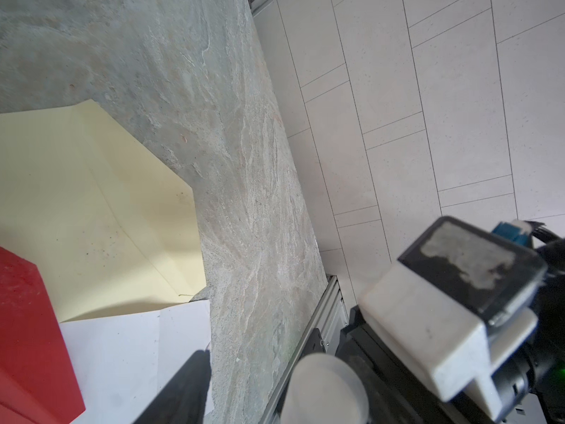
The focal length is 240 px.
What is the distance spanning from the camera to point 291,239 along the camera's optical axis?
0.541 meters

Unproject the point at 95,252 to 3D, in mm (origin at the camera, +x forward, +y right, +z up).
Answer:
(211, -172, -35)

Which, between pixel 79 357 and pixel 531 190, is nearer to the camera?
pixel 79 357

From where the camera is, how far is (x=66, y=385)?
0.167 metres

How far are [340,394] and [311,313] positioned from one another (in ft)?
1.690

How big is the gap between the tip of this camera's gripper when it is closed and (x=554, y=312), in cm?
14.7

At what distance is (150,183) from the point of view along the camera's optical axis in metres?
0.259

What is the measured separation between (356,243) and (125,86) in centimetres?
62.0

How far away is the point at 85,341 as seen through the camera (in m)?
0.189

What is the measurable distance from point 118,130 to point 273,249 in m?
0.309

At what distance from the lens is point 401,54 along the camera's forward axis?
1.790ft

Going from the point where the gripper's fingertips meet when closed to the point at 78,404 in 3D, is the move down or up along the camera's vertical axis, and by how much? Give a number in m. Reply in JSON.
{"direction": "down", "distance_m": 0.084}

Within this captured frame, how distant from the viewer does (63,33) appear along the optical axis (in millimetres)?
233

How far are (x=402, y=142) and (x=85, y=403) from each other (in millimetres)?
674

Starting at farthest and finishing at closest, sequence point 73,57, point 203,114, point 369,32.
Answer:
point 369,32, point 203,114, point 73,57

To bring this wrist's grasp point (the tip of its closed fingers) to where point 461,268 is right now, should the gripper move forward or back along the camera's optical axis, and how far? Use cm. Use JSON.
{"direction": "back", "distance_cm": 1.8}

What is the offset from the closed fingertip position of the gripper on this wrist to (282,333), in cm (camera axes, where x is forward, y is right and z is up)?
(34.7, 0.2, -16.0)

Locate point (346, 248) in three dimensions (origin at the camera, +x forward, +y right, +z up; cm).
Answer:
(71.3, 19.2, -10.7)

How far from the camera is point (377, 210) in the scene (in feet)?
2.129

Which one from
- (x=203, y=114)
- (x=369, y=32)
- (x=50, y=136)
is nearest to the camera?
(x=50, y=136)

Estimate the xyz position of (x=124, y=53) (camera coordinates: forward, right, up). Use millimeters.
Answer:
(283, -185, 173)

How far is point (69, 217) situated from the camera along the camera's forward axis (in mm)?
201

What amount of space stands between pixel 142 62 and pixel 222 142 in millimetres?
140

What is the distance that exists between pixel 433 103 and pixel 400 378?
0.586 metres

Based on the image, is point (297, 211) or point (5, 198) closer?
point (5, 198)

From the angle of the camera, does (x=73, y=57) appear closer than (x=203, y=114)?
Yes

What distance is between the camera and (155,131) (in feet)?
0.970
